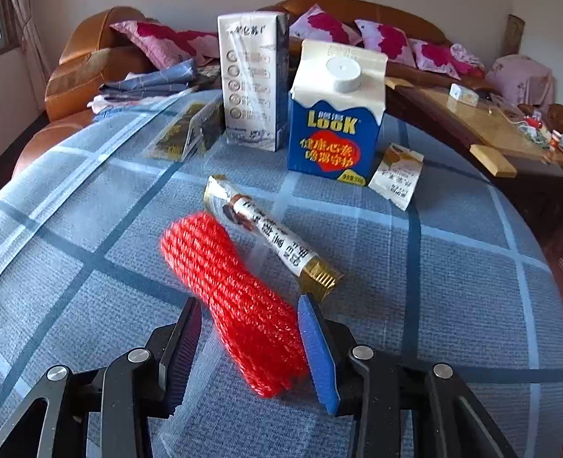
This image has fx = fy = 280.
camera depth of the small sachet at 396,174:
8.6 inches
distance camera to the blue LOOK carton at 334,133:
8.2 inches
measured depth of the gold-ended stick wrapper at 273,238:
5.8 inches
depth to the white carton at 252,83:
8.6 inches
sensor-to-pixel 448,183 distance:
9.2 inches
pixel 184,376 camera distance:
3.0 inches
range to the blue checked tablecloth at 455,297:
6.1 inches
